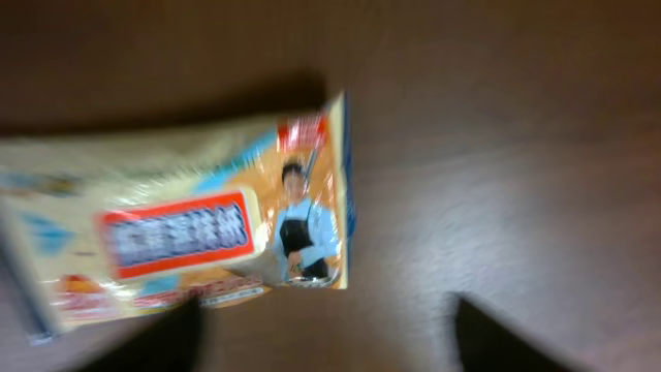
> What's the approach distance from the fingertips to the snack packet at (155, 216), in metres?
0.102m more.
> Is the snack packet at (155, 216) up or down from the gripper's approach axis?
Shift down.
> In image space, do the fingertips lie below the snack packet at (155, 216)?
Yes.
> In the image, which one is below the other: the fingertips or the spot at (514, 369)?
In the image, the spot at (514, 369) is below the fingertips.
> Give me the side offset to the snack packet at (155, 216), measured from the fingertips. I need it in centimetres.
10.4cm left or so.
